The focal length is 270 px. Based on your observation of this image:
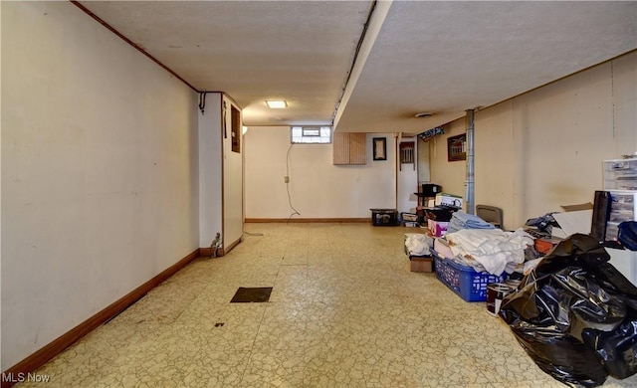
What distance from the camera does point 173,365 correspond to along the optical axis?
60.6 inches

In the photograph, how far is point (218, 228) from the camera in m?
3.72

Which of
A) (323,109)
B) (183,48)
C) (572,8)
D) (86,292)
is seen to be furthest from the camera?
(323,109)

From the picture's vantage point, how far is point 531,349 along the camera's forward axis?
153cm

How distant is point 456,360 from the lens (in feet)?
5.13

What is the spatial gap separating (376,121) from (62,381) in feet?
14.2

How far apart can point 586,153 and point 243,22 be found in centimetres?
326

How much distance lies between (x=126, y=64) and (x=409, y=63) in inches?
93.5

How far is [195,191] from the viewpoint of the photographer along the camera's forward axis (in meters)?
3.61

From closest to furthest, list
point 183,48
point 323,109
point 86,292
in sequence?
point 86,292, point 183,48, point 323,109

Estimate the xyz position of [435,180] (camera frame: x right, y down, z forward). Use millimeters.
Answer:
(2639, -303, 6047)

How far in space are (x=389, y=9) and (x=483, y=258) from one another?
1.95m

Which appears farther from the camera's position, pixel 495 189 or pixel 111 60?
pixel 495 189

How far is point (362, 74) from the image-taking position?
7.82ft

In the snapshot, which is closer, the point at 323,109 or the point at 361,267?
the point at 361,267

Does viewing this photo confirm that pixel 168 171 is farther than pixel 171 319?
Yes

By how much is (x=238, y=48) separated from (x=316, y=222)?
453 centimetres

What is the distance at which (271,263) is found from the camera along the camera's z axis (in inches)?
135

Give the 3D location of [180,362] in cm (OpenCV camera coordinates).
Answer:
(-80, 98, 156)

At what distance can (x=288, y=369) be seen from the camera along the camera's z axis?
4.93 feet

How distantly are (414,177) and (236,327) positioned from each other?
5.59 metres

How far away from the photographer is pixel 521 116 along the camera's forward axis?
10.9 feet

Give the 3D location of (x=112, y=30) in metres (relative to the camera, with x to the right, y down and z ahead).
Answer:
(-1.63, -1.30, 2.13)
